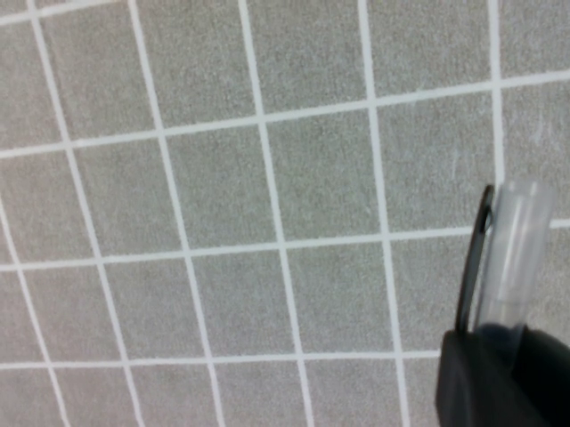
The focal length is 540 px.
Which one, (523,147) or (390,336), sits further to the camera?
(390,336)

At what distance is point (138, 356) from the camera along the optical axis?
0.768ft

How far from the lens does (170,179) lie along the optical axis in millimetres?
206

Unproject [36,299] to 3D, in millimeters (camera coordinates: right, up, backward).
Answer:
(-106, -32, -236)

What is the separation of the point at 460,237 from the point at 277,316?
7.6 cm

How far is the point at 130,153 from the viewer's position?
8.10 inches

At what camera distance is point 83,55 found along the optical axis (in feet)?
0.65

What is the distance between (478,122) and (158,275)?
13.3 centimetres

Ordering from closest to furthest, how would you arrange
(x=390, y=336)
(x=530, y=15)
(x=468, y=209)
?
1. (x=530, y=15)
2. (x=468, y=209)
3. (x=390, y=336)

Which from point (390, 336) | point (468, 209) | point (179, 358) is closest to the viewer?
point (468, 209)

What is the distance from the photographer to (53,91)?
20.4 cm

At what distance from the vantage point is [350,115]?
185 mm

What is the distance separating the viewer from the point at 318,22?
178 mm

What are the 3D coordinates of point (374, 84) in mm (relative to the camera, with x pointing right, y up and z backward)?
(30, 47, -181)

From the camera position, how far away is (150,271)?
0.22 meters

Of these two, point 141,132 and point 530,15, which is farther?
point 141,132

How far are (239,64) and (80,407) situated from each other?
0.17 meters

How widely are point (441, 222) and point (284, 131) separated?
6.4 centimetres

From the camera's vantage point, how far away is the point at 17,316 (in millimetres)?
241

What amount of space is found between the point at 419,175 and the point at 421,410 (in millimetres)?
95

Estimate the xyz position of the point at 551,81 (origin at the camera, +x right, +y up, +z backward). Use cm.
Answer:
(8.4, 4.5, -17.0)

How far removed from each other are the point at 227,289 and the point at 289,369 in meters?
0.04
